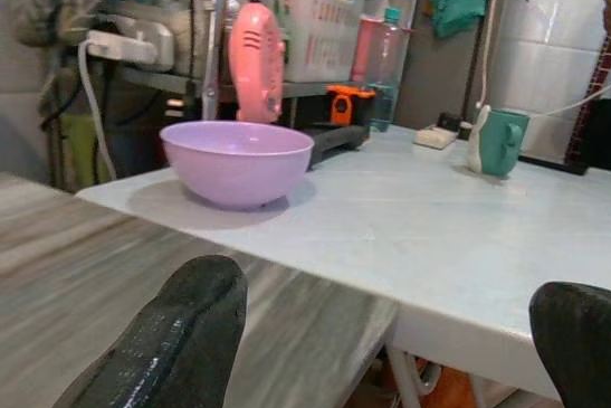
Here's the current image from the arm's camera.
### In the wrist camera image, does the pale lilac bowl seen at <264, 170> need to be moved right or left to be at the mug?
right

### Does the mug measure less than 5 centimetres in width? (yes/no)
no

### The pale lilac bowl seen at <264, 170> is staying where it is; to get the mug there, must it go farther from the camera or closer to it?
closer

